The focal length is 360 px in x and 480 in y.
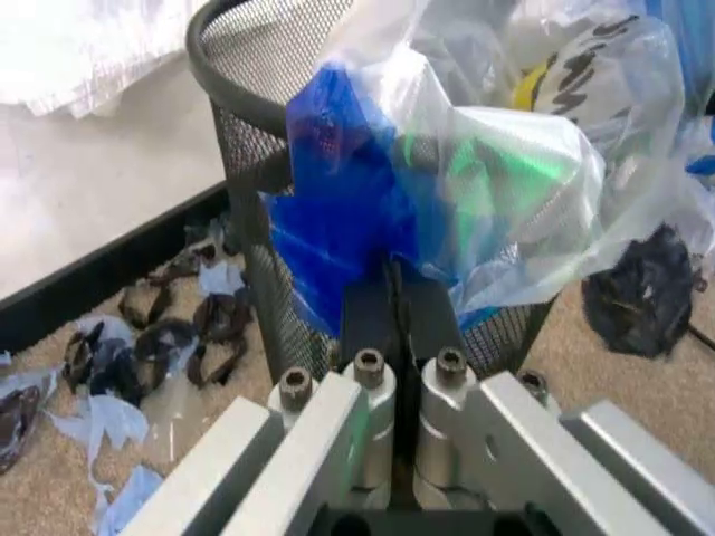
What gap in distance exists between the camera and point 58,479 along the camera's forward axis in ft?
1.04

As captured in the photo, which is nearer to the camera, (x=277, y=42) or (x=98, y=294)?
(x=277, y=42)

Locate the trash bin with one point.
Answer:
(251, 134)

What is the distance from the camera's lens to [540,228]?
0.416ft

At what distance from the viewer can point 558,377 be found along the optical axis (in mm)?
391

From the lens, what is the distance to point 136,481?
31.4 centimetres

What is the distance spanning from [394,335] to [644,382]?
42.7cm

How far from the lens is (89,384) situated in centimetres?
33.7

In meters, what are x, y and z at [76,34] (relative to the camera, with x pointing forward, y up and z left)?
(0.267, 0.131, 0.207)

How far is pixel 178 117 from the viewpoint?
0.43 meters

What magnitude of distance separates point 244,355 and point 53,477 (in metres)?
0.18

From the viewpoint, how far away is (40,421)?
343mm

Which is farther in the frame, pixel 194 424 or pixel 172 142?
pixel 172 142

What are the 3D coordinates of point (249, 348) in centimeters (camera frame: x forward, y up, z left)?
(40.2, -6.6, 11.7)

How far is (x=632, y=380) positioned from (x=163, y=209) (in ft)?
1.86

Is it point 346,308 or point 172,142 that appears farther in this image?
point 172,142

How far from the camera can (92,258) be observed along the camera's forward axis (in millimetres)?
409

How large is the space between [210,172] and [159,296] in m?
0.14
